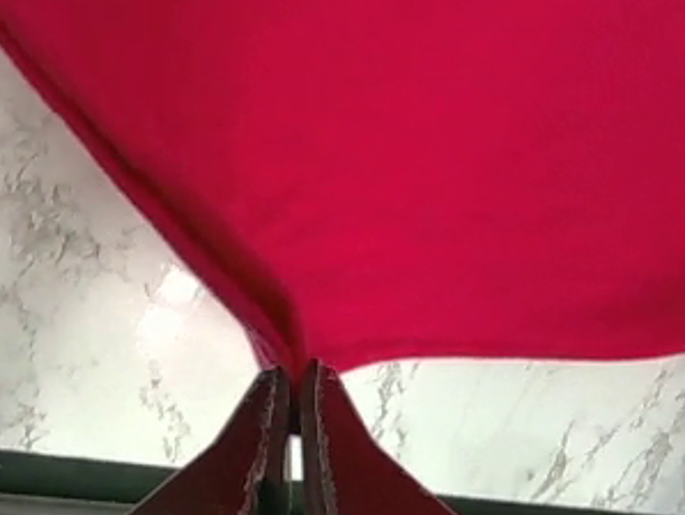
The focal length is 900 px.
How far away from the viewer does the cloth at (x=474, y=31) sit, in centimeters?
Roughly 29.9 cm.
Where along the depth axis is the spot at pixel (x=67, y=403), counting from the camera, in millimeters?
I'd estimate 279 mm.
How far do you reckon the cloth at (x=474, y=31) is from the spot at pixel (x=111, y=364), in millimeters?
Close to 160 mm.
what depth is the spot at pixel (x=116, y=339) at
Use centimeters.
27.8 cm.
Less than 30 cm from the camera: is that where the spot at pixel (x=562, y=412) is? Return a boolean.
False
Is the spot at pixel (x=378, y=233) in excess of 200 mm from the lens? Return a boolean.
True
